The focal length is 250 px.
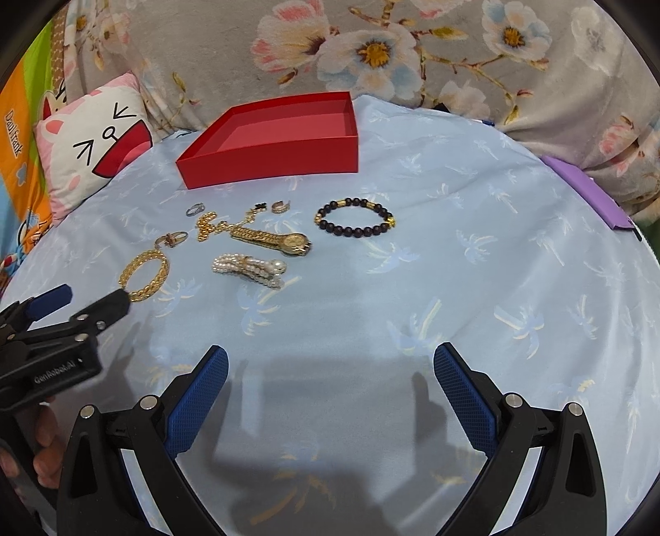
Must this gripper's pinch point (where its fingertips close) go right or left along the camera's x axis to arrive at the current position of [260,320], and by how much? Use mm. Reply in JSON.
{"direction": "left", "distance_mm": 47}

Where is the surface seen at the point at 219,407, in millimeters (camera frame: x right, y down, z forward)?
(-63, 73, 119)

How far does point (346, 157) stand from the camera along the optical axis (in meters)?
0.278

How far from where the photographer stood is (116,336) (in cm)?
14.9

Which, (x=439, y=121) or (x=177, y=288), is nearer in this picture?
(x=177, y=288)

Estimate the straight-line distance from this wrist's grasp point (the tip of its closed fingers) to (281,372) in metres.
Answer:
0.035

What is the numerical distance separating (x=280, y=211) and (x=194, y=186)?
6.55 inches

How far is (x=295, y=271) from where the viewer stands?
7.40 inches

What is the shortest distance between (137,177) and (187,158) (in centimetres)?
25.9

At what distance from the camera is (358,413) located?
0.385 ft

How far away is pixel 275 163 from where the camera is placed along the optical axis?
283mm

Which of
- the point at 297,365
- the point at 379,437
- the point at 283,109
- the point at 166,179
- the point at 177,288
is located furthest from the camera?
the point at 283,109

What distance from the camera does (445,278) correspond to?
177 mm

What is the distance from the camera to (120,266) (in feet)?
0.674

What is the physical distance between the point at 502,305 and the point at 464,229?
8.9 centimetres

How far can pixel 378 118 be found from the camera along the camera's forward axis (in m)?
0.398

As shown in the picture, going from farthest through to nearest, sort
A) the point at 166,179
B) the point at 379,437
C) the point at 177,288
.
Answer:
the point at 166,179, the point at 177,288, the point at 379,437

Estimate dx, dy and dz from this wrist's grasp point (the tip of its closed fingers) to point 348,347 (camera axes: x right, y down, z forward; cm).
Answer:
(0.9, 0.4, 1.5)

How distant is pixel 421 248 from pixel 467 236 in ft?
0.178

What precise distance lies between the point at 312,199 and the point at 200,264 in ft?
0.427

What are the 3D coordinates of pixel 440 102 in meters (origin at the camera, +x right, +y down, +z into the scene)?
(0.248, -0.400, 0.442)

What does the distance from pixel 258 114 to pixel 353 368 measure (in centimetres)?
50.9

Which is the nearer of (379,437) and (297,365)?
(379,437)

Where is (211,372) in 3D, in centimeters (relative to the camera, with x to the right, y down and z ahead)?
(-5.0, 4.0, 9.3)

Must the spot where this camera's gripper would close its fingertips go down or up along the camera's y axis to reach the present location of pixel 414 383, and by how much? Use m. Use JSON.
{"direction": "down", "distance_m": 0.022}

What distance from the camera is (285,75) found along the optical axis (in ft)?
1.434
